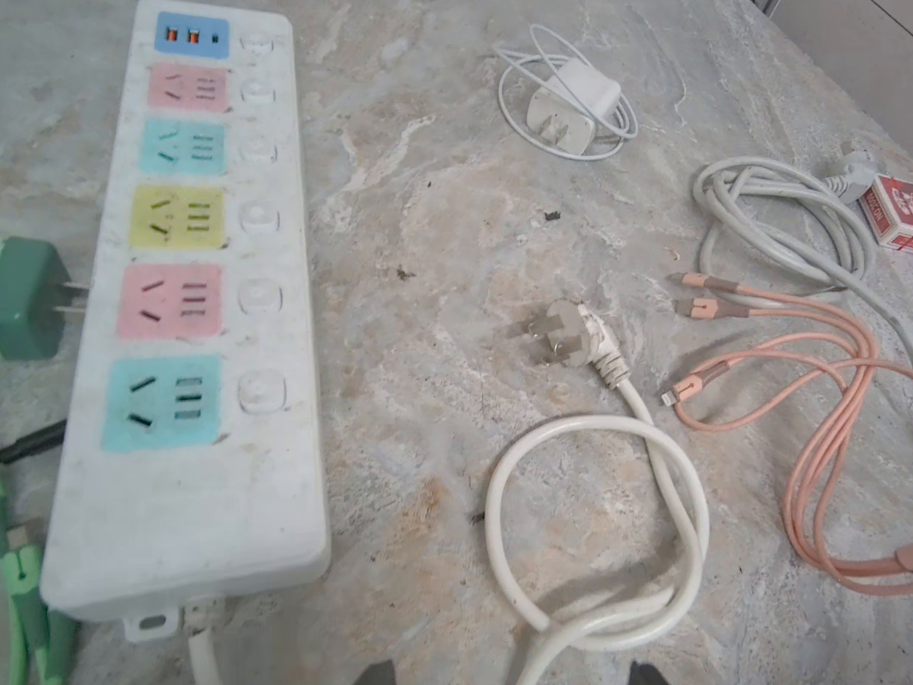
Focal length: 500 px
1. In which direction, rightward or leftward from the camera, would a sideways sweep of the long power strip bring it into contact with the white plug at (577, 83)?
rightward
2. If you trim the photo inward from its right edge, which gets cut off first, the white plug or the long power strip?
the white plug
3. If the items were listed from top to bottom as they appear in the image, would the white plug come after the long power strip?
no
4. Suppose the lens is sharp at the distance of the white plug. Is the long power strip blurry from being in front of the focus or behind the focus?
in front of the focus
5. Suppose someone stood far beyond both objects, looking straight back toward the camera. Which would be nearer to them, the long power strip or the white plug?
the white plug
